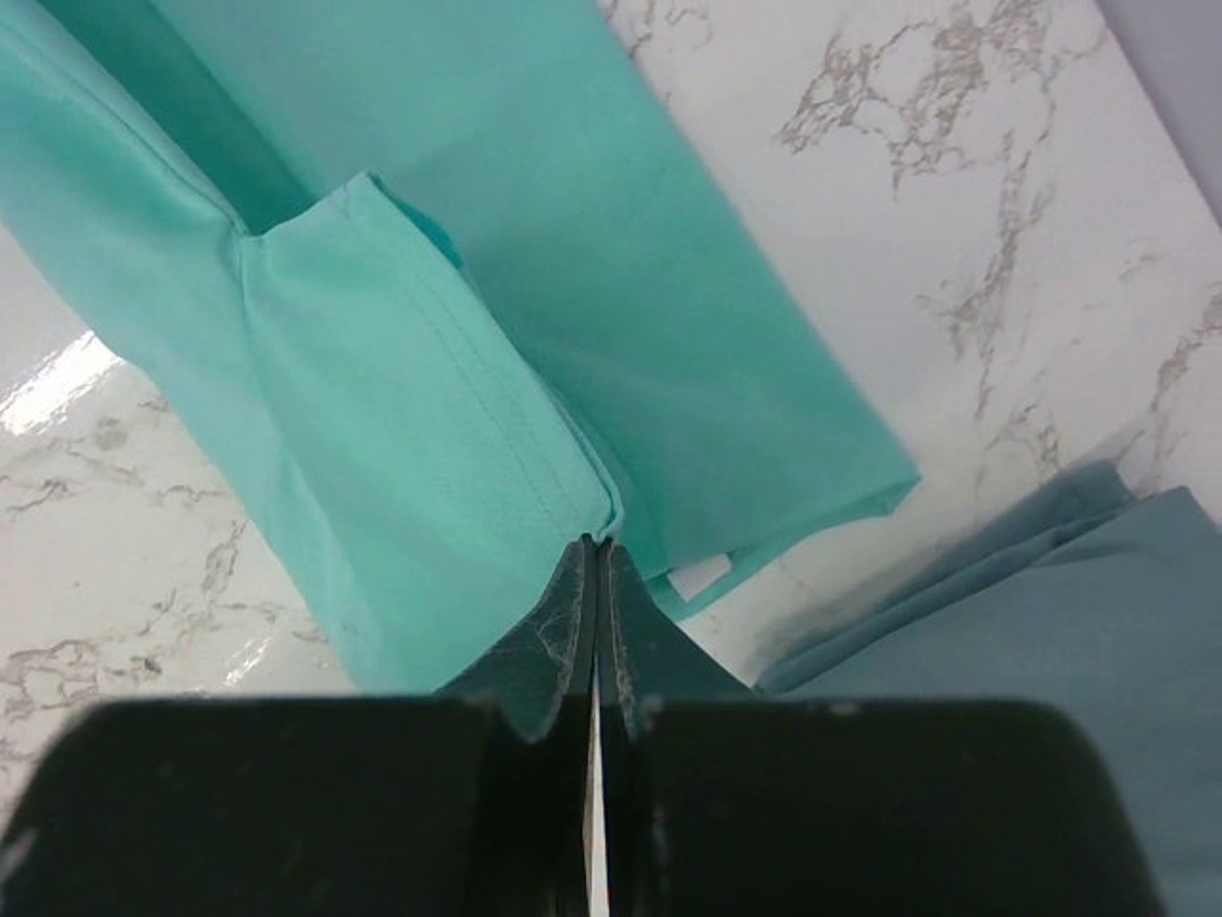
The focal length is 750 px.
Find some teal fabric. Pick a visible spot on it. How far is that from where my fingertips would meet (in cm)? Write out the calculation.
Where the fingertips would meet: at (598, 564), depth ≈ 14.9 cm
Teal fabric: at (548, 316), depth ≈ 30.0 cm
Forward = object depth − fingertip depth = 30.0 − 14.9 = 15.1 cm
Right of the fingertips ≈ -2.2 cm
Down from the fingertips ≈ -7.8 cm
Total distance = √(forward² + right² + down²) = √(15.1² + (-2.2)² + (-7.8)²) = 17.1 cm
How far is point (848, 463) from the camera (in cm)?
31.9
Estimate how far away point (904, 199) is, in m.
0.305
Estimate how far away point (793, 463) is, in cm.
31.7
